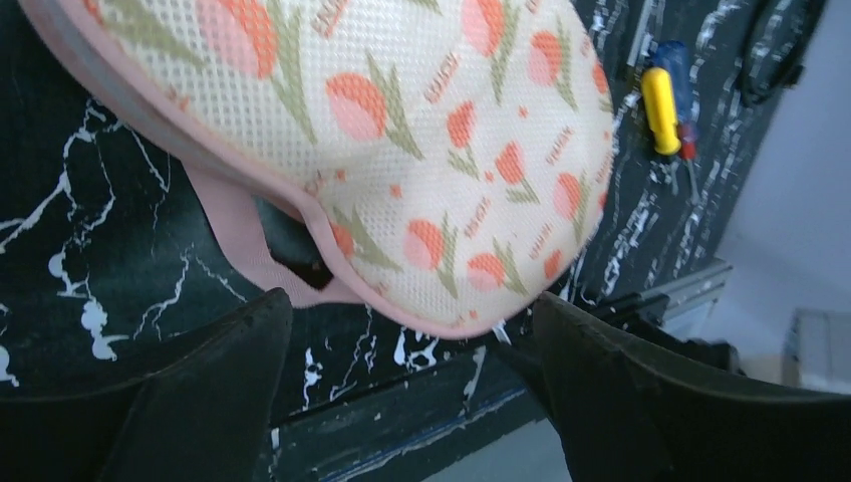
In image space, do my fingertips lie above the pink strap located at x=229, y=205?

Nope

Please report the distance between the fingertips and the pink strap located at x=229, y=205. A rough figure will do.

Approx. 9 centimeters

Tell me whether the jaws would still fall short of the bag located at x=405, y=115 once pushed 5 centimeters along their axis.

Yep

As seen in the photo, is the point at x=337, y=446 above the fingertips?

Nope

